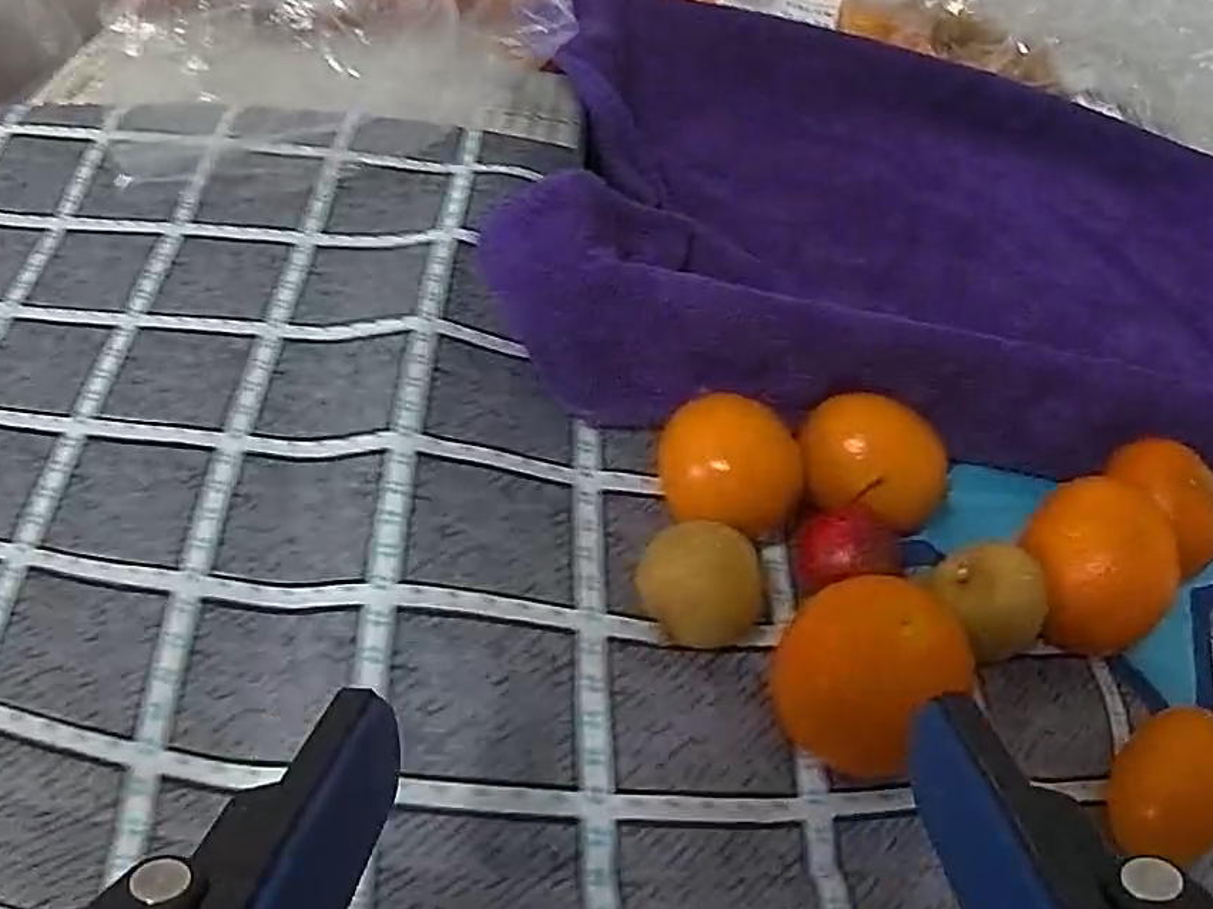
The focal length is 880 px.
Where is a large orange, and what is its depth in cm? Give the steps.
Pixel: (870, 647)
Edge pixels: (801, 747), (930, 594)
Apparent size = √((930 - 801)² + (747 - 594)²) = 200 px
Physical size ≈ 3.7 cm
Depth = focal length · physical size / apparent size = 880 · 3.7 / 200 = 16.3 cm
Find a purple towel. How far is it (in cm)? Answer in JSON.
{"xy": [798, 217], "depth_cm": 28.0}
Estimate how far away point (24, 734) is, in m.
0.127
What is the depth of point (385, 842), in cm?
13.5
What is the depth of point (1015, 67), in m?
0.375
